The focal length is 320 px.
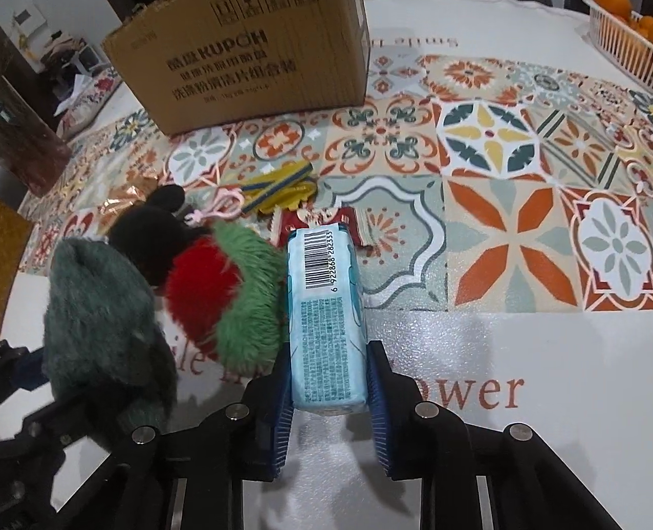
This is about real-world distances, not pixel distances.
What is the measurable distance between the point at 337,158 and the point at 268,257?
0.405ft

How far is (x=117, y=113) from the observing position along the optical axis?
44.3 cm

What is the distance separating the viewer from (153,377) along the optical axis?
10.6 centimetres

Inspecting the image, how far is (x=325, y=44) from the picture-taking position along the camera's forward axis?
0.204 m

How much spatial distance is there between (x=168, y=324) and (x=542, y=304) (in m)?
0.258

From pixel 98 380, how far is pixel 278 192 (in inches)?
6.43

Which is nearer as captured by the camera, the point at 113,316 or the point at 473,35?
the point at 113,316

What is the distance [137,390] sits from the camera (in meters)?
0.104

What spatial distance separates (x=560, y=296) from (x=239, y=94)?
0.309 metres

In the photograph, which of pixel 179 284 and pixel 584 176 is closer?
pixel 179 284

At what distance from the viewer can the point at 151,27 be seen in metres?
0.182

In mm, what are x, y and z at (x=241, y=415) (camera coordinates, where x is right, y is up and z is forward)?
(-23, -41, 77)

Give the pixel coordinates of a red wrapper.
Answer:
(324, 218)

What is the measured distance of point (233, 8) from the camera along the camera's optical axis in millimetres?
174

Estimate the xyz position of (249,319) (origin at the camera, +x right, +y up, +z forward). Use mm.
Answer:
(-35, -25, 140)

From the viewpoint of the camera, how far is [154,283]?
20.4 cm

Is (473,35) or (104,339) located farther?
(473,35)

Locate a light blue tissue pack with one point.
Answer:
(324, 306)

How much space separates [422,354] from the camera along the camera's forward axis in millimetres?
166

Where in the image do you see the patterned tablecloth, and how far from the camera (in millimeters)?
(529, 182), 193 millimeters
